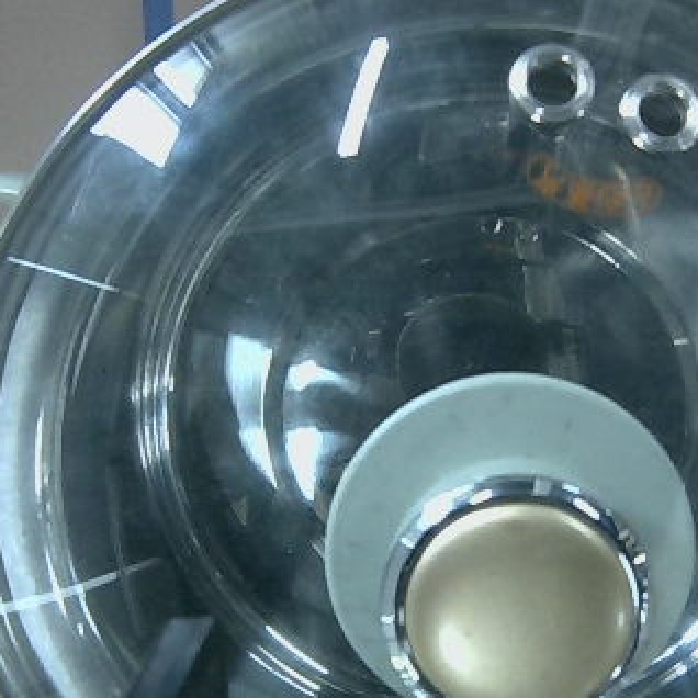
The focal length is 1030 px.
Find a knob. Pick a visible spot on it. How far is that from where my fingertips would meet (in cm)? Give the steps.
Where the fingertips would meet: pixel (530, 645), depth ≈ 15.9 cm
Knob: pixel (523, 606), depth ≈ 16.0 cm
Forward = object depth - fingertip depth = 16.0 - 15.9 = 0.1 cm
Right of the fingertips ≈ -0.1 cm
Down from the fingertips ≈ -0.6 cm
Total distance = √(forward² + right² + down²) = √(0.1² + (-0.1)² + (-0.6)²) = 0.6 cm
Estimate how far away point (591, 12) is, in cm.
20.8
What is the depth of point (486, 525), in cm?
15.9
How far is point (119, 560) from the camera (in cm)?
24.2
